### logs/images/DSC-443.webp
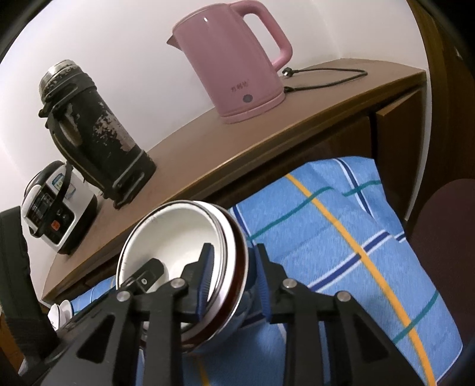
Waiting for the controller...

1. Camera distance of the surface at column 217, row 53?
The image puts the surface at column 217, row 53 at a depth of 9in.
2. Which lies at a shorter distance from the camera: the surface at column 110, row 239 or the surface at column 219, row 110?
Of the surface at column 219, row 110 and the surface at column 110, row 239, the one nearer the lens is the surface at column 110, row 239.
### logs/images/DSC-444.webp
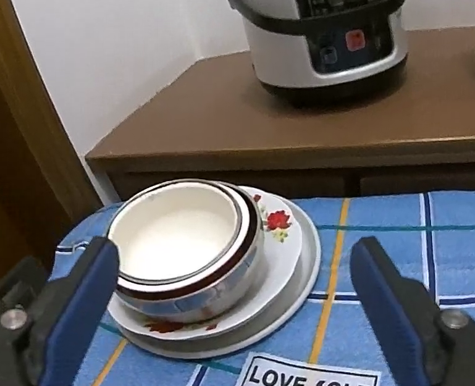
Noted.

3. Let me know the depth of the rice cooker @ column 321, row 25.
In this image, the depth of the rice cooker @ column 321, row 25 is roughly 14in.
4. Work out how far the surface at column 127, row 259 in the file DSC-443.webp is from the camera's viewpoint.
The distance between the camera and the surface at column 127, row 259 in the file DSC-443.webp comes out to 6in.
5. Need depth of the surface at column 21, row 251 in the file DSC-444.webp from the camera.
The surface at column 21, row 251 in the file DSC-444.webp lies at roughly 25in from the camera.
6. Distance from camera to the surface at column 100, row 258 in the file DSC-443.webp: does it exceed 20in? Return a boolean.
false
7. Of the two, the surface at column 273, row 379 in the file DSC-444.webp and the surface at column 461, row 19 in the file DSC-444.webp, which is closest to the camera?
Comparing how far the surface at column 273, row 379 in the file DSC-444.webp and the surface at column 461, row 19 in the file DSC-444.webp are from the camera, the nearer is the surface at column 273, row 379 in the file DSC-444.webp.
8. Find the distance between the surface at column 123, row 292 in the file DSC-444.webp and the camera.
From the look of it, the surface at column 123, row 292 in the file DSC-444.webp is 10in from the camera.
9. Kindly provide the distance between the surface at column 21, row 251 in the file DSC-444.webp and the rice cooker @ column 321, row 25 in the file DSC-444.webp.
The distance from the surface at column 21, row 251 in the file DSC-444.webp to the rice cooker @ column 321, row 25 in the file DSC-444.webp is 25in.
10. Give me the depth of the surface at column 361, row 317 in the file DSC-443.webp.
Relative to the camera, the surface at column 361, row 317 in the file DSC-443.webp sits at a depth of 2in.
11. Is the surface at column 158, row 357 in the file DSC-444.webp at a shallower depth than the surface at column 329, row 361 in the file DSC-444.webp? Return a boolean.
false
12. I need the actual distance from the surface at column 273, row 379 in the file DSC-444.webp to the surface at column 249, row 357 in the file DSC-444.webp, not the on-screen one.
In the real scene, the surface at column 273, row 379 in the file DSC-444.webp and the surface at column 249, row 357 in the file DSC-444.webp are separated by 1in, point to point.
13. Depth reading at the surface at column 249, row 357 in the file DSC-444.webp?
The camera is separated from the surface at column 249, row 357 in the file DSC-444.webp by 10in.
